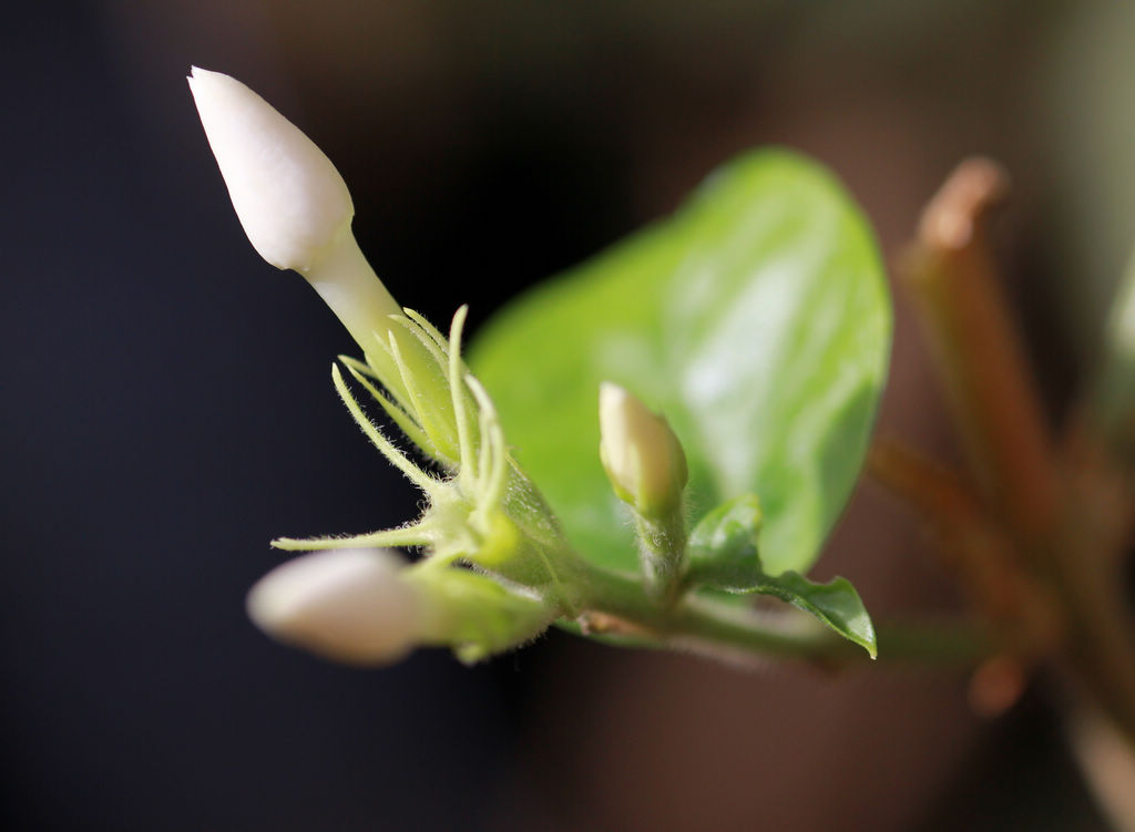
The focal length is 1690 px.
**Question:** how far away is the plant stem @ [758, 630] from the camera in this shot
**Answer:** approx. 122 millimeters

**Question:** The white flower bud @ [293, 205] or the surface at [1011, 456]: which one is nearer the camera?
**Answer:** the white flower bud @ [293, 205]

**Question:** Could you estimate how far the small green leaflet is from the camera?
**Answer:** approx. 107 millimeters

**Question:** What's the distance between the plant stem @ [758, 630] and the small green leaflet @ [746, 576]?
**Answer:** approx. 16 millimeters

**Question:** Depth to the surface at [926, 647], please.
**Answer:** approx. 132 millimeters

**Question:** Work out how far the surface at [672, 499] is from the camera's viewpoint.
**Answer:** approx. 102 millimeters

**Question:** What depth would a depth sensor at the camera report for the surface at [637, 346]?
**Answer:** approx. 162 millimeters

